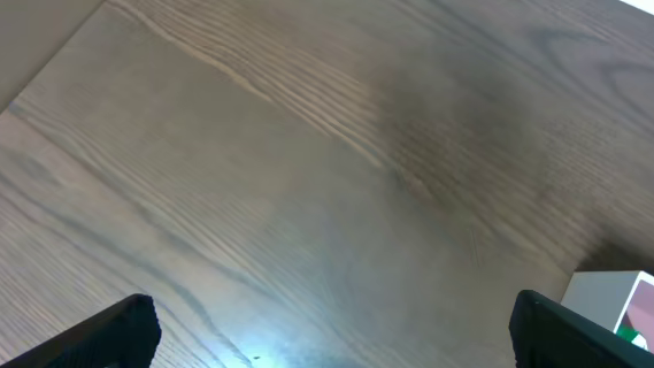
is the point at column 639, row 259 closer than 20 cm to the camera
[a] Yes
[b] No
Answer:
b
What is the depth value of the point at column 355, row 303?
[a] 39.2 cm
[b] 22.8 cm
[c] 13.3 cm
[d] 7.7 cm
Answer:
a
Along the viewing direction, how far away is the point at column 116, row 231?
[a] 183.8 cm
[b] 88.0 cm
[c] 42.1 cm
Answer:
c
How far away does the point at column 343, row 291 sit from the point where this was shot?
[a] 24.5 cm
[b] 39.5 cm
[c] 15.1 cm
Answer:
b
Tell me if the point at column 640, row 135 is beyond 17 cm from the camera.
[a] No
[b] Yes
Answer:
b
